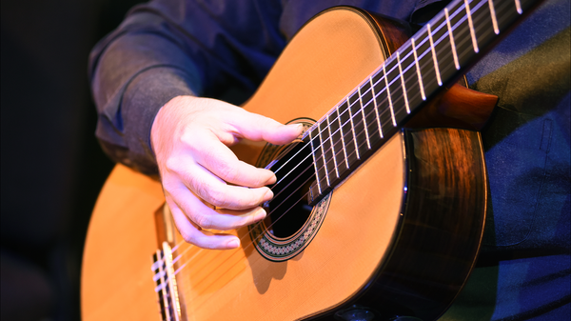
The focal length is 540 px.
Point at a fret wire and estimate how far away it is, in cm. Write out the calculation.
Position in the image: (315, 160)
Endpoints: (310, 129), (320, 193)
Span in pixels = √((320 − 310)² + (193 − 129)²) = 65 px
Actual span ≈ 5.1 cm
Depth = focal length × actual span / span in pixels = 540 × 5.1 / 65 = 42.4 cm
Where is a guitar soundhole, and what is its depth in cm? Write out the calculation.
Position in the image: (290, 191)
Endpoints: (281, 238), (300, 142)
Span in pixels = √((300 − 281)² + (238 − 142)²) = 98 px
Actual span ≈ 8.4 cm
Depth = focal length × actual span / span in pixels = 540 × 8.4 / 98 = 46.3 cm
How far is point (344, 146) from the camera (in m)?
0.40
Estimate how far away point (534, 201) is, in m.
0.42
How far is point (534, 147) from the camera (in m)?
0.42
